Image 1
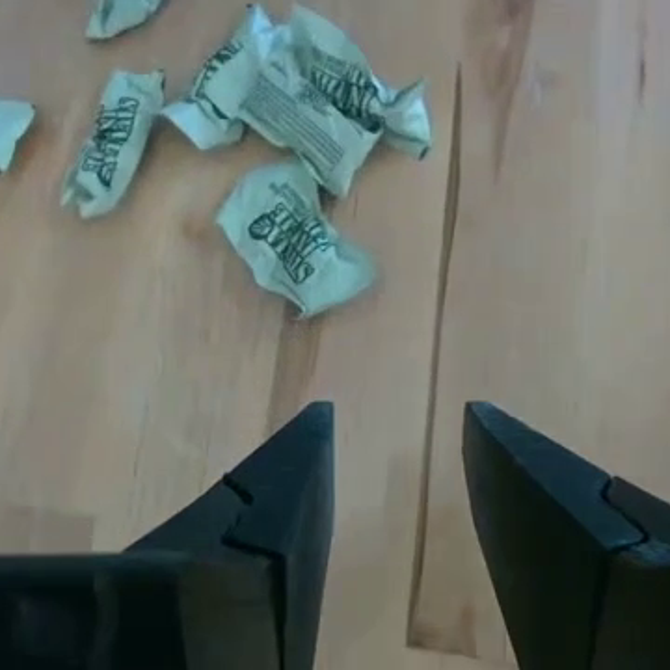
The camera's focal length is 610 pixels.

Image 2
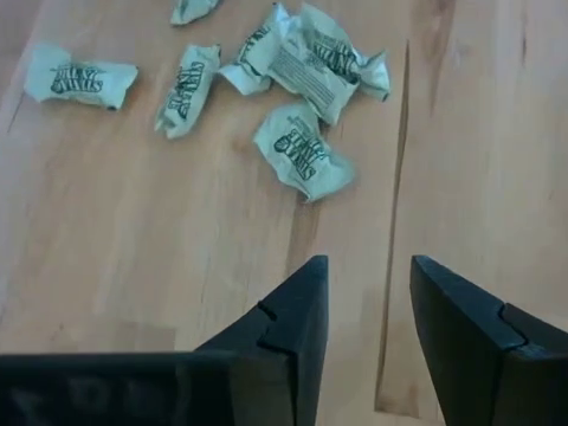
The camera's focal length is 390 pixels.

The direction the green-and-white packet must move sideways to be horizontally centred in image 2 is right.
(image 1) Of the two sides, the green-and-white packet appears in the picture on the left.
